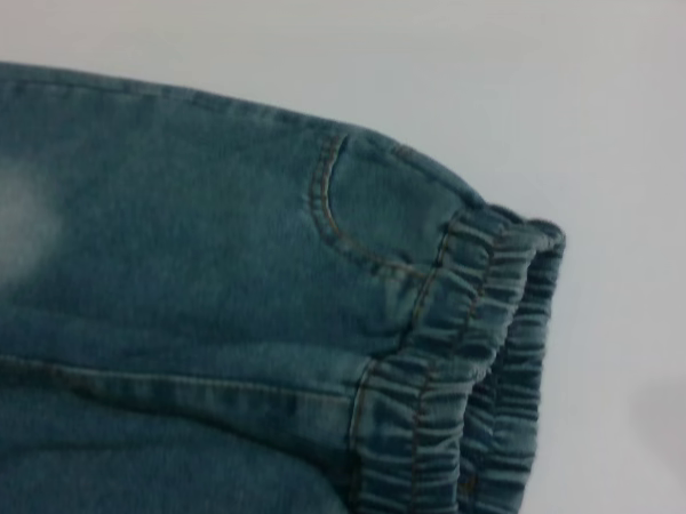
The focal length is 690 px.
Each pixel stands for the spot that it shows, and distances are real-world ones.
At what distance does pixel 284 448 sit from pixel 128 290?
0.413 feet

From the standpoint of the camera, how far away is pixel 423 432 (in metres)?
0.264

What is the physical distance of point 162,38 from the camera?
459 millimetres

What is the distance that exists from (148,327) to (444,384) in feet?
0.491

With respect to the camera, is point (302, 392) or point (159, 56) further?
point (159, 56)

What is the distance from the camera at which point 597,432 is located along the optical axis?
0.940ft

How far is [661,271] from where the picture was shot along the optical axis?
32.2 cm

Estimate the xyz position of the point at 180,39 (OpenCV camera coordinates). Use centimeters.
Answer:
(-10.6, -14.2, 45.6)

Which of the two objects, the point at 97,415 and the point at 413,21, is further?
the point at 413,21

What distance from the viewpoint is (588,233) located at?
33.8 centimetres

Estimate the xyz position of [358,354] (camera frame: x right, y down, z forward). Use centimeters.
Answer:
(0.7, 4.3, 30.0)

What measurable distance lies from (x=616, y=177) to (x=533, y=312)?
0.095 meters

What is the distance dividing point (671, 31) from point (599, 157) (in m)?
0.105

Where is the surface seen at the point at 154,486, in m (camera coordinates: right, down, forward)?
(-0.075, 0.092, 0.279)

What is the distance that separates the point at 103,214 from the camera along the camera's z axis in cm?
37.8

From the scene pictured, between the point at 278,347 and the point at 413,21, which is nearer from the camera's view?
the point at 278,347

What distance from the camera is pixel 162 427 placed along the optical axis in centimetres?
28.9

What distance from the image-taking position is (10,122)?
0.426 m

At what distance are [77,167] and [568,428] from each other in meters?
0.295

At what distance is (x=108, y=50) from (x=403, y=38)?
7.58 inches

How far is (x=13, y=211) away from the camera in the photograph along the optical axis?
388 mm
